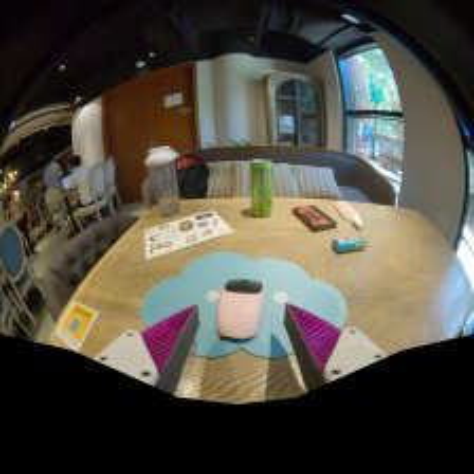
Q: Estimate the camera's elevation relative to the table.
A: 225 mm
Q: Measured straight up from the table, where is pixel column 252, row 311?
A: 32 mm
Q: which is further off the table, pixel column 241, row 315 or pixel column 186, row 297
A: Pixel column 241, row 315
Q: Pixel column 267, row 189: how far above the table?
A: 80 mm
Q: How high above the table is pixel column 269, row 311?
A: 0 mm
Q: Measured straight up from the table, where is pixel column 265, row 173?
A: 124 mm
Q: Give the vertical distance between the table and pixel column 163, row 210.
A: 26 mm
